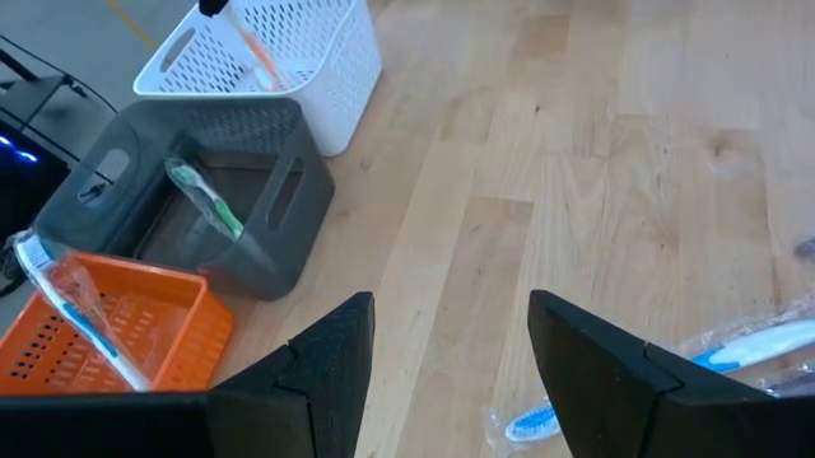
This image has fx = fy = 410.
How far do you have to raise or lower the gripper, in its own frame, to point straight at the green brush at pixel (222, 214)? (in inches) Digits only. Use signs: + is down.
2.0
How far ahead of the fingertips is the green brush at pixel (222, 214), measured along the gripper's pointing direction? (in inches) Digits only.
9.5
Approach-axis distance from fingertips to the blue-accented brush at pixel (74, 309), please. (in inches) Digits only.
6.4
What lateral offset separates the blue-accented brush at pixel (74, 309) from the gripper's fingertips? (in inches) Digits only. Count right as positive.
-10.1
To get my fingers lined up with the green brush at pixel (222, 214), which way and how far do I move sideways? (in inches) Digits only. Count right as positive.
-6.9
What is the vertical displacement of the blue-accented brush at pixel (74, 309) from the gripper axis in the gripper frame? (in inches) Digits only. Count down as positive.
3.9
